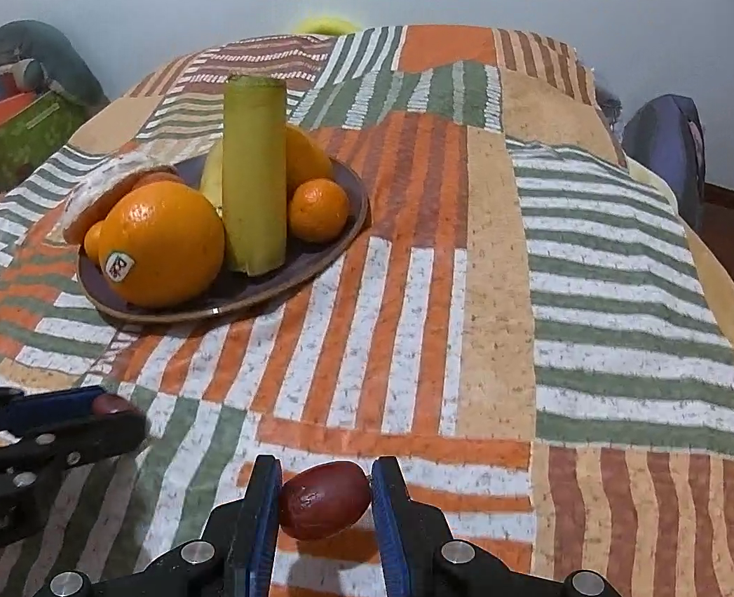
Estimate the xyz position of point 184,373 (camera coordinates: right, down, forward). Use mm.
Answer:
(-87, 34, 193)

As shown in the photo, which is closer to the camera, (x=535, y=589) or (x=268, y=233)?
(x=535, y=589)

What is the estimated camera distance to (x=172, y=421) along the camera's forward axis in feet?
0.58

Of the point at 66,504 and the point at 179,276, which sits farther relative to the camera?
the point at 179,276

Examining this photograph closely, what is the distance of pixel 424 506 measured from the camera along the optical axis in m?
0.09

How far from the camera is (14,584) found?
0.11m

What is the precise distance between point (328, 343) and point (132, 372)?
0.328 feet

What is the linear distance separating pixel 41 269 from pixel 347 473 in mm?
308

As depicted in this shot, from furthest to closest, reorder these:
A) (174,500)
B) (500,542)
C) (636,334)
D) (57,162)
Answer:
(57,162)
(636,334)
(174,500)
(500,542)

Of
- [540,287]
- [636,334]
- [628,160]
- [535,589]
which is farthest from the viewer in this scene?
[628,160]

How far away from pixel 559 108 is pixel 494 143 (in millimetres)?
124

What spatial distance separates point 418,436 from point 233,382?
8.9 cm

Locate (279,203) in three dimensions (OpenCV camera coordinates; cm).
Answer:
(-4.6, -5.2, 22.7)

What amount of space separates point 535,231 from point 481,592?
22.0 cm

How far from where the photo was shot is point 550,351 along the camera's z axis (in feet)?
0.62

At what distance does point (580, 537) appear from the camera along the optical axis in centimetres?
12.5

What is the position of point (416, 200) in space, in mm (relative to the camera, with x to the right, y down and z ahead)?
(31, -62, 268)

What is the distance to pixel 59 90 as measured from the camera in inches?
47.07

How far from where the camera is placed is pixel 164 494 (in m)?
0.15

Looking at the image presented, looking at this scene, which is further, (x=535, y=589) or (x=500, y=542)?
(x=500, y=542)

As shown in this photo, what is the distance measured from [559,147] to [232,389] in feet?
1.10

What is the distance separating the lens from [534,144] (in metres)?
0.35

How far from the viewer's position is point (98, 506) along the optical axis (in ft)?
0.47
